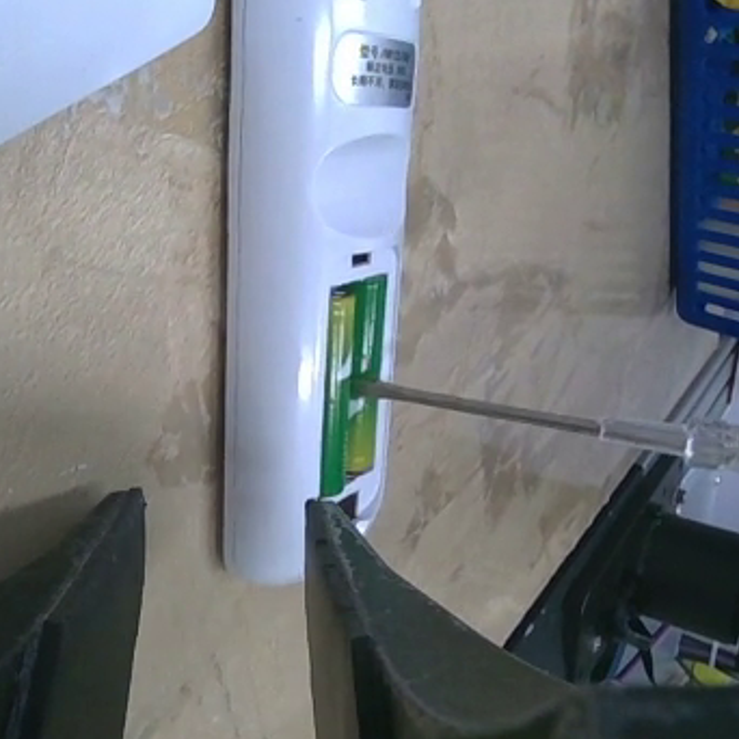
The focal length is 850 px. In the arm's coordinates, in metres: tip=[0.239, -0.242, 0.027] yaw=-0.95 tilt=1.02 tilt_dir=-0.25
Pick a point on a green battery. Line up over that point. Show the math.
Green battery: pixel (344, 305)
Going straight down, the gripper lands at: (143, 489)
Offset right in the image ≈ 0.036 m
Offset up in the image ≈ 0.032 m
Image right, in the arm's axes = (cos(yaw), sin(yaw)) = (cos(-0.95), sin(-0.95)) = (0.582, -0.813)
Image up, in the arm's axes = (-sin(yaw), cos(yaw)) = (0.813, 0.582)
Move = offset right × image right + offset up × image up = 0.036 × (0.582, -0.813) + 0.032 × (0.813, 0.582) = (0.047, -0.011) m
Goal = tip + move = (0.239, -0.242) + (0.047, -0.011) = (0.286, -0.253) m
Distance to move = √(0.047² + (-0.011)²) = 0.048 m
Already lined up (within 0.02 m)? 0.048 ≥ 0.02, so no
